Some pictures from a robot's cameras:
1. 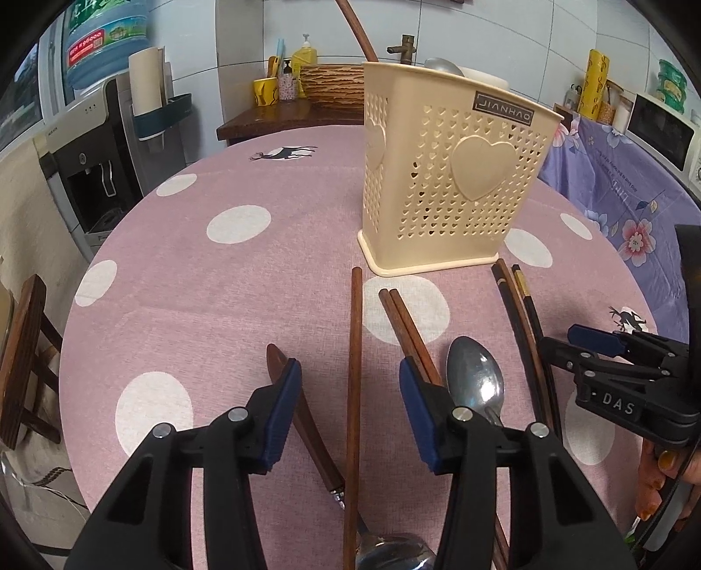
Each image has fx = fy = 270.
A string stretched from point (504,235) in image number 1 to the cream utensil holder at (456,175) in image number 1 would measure 9.7 cm.
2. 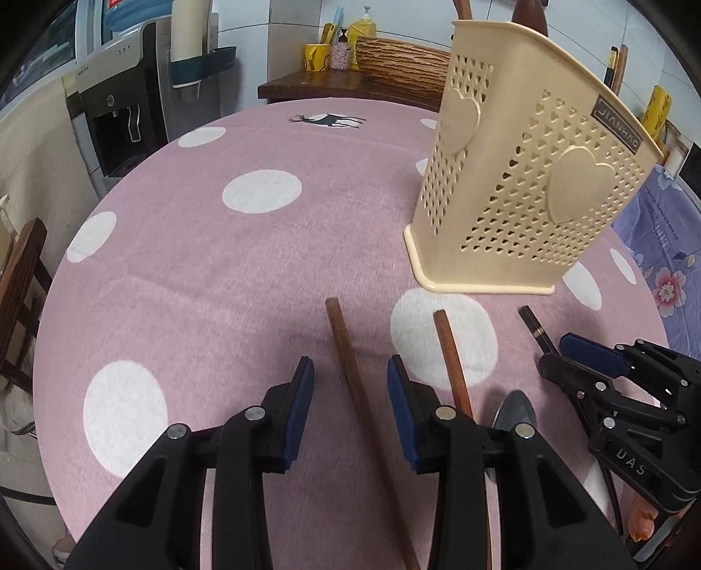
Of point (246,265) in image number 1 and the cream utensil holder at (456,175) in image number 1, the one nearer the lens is the cream utensil holder at (456,175) in image number 1.
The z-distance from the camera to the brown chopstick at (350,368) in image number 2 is 13.0 cm.
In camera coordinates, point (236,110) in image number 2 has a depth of 60.1 cm.
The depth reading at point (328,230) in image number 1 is 24.7 cm.
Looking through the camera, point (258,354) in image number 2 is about 12.9 cm away.
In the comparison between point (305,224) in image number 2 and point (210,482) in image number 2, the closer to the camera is point (210,482) in image number 2.
